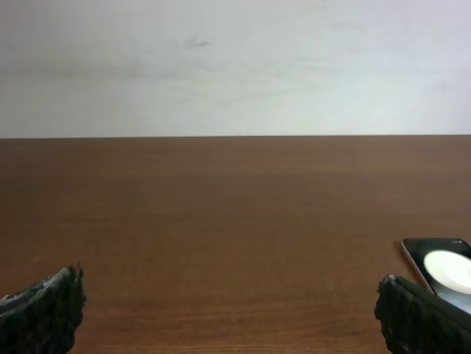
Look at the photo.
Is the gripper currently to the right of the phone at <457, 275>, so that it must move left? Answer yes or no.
no
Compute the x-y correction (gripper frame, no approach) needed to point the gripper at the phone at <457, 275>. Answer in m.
Shift 0.218 m to the right and 0.152 m down.
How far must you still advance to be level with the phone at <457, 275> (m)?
About 0.168 m along the axis.
